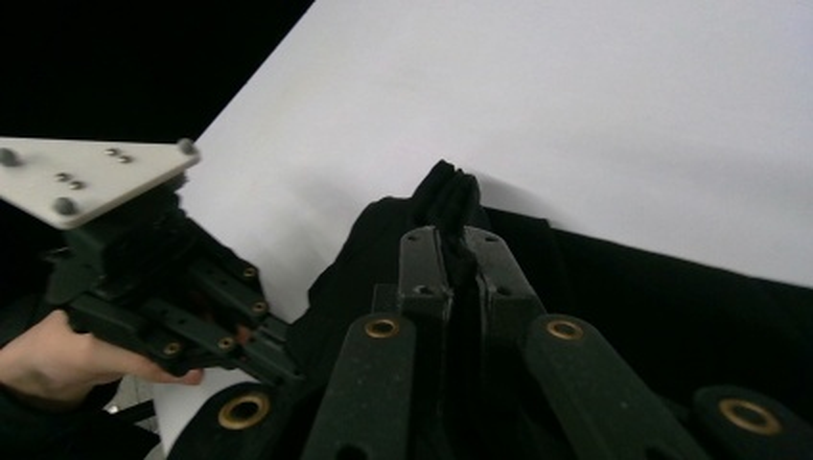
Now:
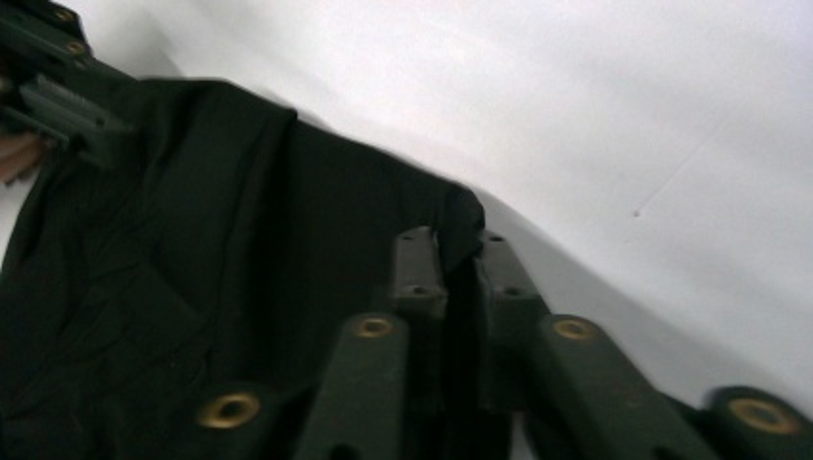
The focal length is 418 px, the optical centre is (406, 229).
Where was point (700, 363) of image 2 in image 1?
out of view
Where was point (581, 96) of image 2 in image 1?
[798, 221]
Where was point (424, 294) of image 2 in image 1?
on the gripper
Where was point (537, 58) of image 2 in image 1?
[738, 190]
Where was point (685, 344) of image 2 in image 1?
out of view
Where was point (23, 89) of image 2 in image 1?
moved
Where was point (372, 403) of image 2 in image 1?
on the gripper
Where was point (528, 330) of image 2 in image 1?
on the gripper
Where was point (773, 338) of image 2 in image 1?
out of view
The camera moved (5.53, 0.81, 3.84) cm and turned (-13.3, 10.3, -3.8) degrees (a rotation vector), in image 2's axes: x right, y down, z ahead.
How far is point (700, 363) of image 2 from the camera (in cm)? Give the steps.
Same point in image 1: out of view, so can't triangulate
Estimated depth ≈ 8.4 cm
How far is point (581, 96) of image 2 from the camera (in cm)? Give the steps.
Same point in image 1: (798, 221)
Lens distortion: small
Without the rotation = (798, 221) rotated by (13.3, -10.3, 3.8) degrees = (685, 151)
Parallax in x = 685 - 581 = 104 px
Pixels from centre = 685 - 406 = 279 px
Depth = (focal length × move right - pixels from centre × move ahead) / parallax = (418 × 5.53 - 279 × 3.84) / 104 = (2311.54 - 1071.36) / 104 = 1240.18 / 104 = 11.9 cm
